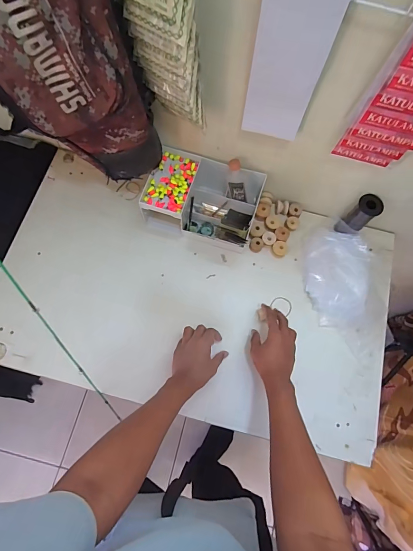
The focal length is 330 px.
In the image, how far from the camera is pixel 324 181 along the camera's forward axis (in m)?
0.685

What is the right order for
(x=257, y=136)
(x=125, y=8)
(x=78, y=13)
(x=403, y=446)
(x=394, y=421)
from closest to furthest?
(x=78, y=13) → (x=125, y=8) → (x=257, y=136) → (x=403, y=446) → (x=394, y=421)

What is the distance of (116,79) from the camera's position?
0.439m

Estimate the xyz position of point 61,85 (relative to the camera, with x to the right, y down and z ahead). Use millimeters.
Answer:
(-186, -243, 419)

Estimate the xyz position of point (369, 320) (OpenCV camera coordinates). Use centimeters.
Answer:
(34.1, 9.5, 68.6)

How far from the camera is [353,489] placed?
3.792 ft

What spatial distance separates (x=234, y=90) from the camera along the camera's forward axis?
530 mm

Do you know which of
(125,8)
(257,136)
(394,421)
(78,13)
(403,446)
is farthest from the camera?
(394,421)

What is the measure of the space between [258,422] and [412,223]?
0.523 m

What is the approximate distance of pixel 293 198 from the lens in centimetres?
74.2

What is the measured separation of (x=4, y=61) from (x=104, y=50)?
0.113 meters

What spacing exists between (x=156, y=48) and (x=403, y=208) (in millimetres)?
548

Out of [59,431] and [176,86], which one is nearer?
[176,86]

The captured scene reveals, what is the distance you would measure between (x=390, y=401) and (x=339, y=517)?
92.3 cm

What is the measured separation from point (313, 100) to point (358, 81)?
65 millimetres

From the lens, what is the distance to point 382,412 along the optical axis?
1116mm

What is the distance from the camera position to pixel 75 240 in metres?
0.731

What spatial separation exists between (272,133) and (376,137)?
0.163 metres

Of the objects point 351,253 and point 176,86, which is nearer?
point 176,86

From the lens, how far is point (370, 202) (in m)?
0.647

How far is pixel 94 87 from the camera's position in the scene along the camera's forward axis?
442 mm

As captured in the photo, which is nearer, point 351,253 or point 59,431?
point 351,253

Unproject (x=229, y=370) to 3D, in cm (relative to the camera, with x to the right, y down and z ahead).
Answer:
(4.6, 19.0, 65.6)
